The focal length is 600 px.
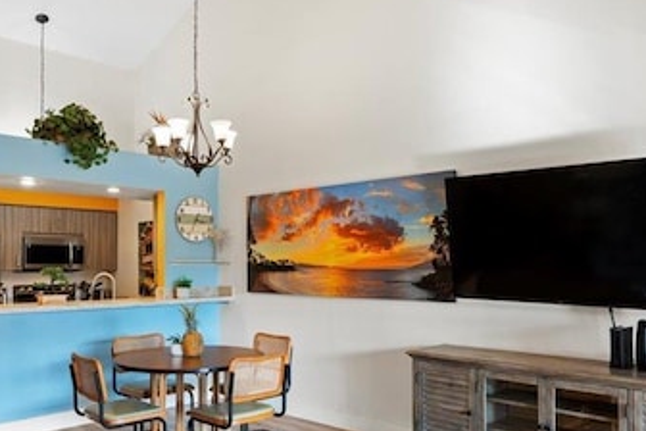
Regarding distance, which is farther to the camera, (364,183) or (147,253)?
(147,253)

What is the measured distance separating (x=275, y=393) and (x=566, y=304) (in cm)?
195

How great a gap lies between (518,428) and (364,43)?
10.5ft

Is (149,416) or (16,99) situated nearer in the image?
(149,416)

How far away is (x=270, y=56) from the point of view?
5.85m

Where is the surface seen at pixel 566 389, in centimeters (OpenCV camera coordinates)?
(136, 98, 339)

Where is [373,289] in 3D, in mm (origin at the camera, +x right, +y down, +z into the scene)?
(406, 613, 4895)

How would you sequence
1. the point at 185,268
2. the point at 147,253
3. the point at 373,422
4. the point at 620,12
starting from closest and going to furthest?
the point at 620,12
the point at 373,422
the point at 185,268
the point at 147,253

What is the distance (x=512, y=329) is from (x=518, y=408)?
61cm

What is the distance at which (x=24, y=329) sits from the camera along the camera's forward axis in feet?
15.6

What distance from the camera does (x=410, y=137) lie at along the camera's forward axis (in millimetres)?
4792

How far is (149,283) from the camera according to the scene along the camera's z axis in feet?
22.0

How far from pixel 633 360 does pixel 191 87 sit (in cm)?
516

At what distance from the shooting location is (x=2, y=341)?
4.63m

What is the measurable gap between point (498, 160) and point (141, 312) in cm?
342

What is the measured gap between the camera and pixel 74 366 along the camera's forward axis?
3879 mm

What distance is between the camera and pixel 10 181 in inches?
201

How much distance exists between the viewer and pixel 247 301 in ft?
19.3

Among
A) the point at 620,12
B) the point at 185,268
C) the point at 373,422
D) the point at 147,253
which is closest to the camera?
the point at 620,12

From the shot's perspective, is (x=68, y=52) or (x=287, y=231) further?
(x=68, y=52)

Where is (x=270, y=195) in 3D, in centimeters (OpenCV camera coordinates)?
(-52, -18, 574)

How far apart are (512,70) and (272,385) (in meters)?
2.69

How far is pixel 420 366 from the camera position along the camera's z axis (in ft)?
13.2
